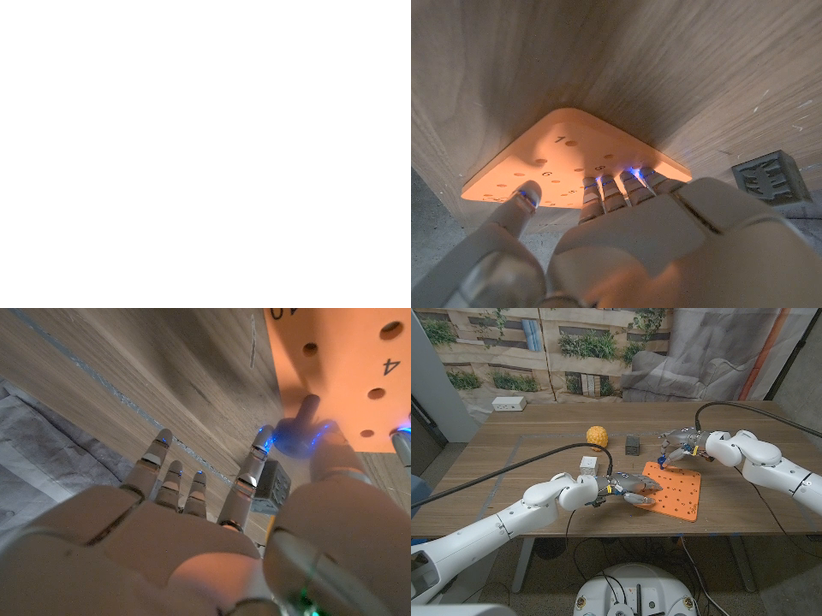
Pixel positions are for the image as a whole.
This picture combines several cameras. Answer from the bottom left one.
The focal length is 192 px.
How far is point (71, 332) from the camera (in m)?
0.199
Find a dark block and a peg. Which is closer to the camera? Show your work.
Dark block: at (273, 489), depth ≈ 24.5 cm
Peg: at (303, 436), depth ≈ 12.7 cm
Depths: 12.7 < 24.5
Closer to the camera: peg
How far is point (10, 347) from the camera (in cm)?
26.4
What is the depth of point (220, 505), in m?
0.542
